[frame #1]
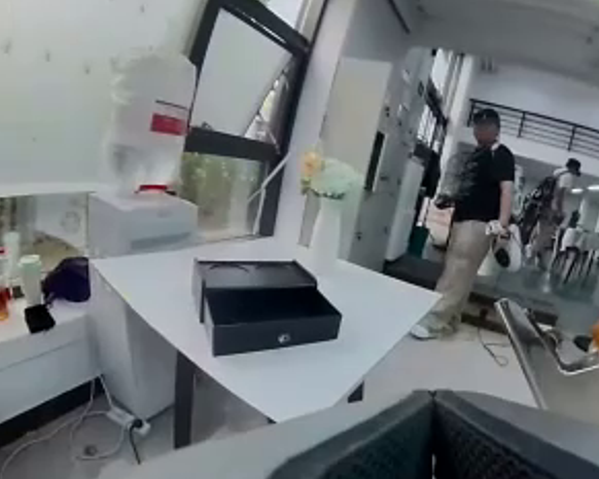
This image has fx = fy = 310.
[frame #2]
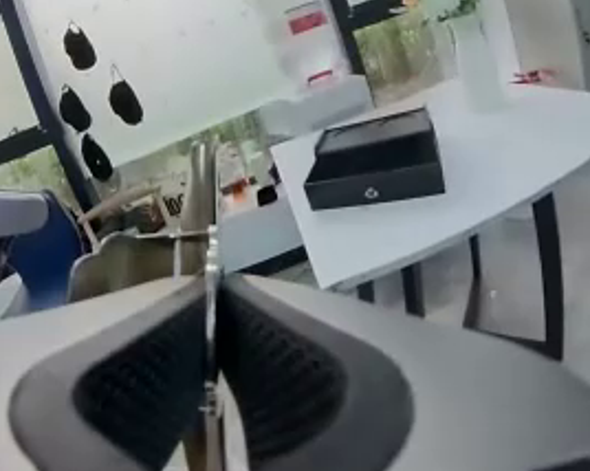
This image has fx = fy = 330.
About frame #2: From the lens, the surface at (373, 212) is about 0.6 metres away.
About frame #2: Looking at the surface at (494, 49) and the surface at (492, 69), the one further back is the surface at (494, 49).
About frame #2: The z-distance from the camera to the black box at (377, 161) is 0.7 metres.
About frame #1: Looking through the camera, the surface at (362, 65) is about 2.0 metres away.
